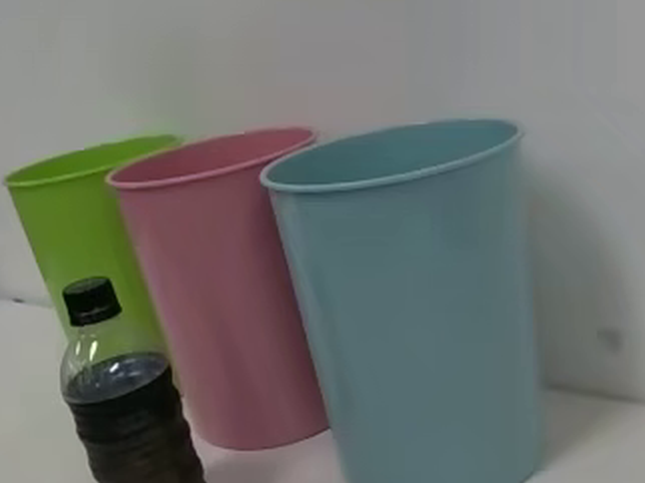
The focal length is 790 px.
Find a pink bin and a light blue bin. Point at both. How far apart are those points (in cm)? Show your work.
Pink bin: pixel (231, 281), depth ≈ 56.7 cm
Light blue bin: pixel (417, 307), depth ≈ 45.1 cm
Difference across the image ≈ 12.8 cm
Depth difference = 56.7 − 45.1 = 11.6 cm
Distance = √(difference across the image² + depth difference²) = √(12.8² + 11.6²) = 17.3 cm
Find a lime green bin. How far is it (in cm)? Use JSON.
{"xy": [75, 237], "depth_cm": 65.6}
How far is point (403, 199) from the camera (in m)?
0.421
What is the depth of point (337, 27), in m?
0.597
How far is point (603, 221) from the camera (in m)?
0.543
